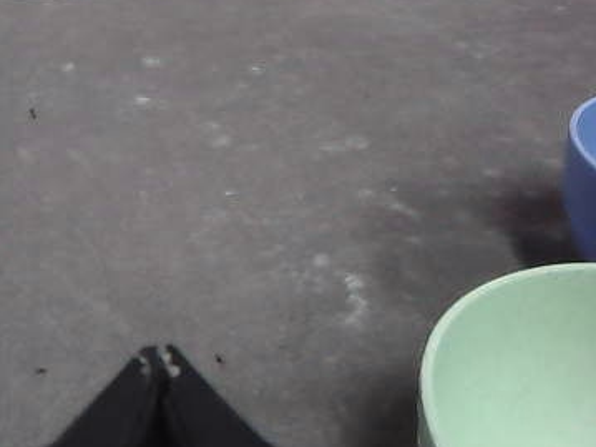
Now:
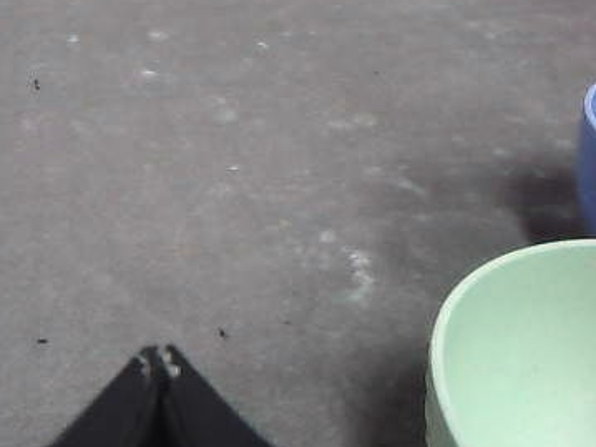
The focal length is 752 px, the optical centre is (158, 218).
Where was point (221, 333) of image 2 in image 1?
[218, 359]
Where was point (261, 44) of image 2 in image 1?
[254, 68]
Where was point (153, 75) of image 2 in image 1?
[148, 102]
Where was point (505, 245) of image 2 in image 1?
[497, 267]
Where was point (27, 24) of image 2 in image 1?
[23, 53]
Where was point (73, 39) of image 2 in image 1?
[69, 67]
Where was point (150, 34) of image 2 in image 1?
[144, 60]
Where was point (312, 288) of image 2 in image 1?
[308, 312]
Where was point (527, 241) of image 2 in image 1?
[519, 263]
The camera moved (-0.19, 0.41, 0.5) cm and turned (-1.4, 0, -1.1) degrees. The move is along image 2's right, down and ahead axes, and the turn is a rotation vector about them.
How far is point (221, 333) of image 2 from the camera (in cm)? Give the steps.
Same point in image 1: (218, 359)
Lens distortion: small
Corrected for the turn = (218, 359) rotated by (1.4, 0, 1.1) degrees = (215, 341)
Parallax in y = 341 − 333 = 8 px, too small to triangulate
Depth by eye ≈ 31.4 cm
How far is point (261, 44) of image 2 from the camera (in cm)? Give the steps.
Same point in image 1: (254, 68)
Lens distortion: small
Corrected for the turn = (254, 68) rotated by (1.4, 0, 1.1) degrees = (258, 51)
Parallax in y = 51 − 44 = 7 px, too small to triangulate
Depth by eye ≈ 59.0 cm
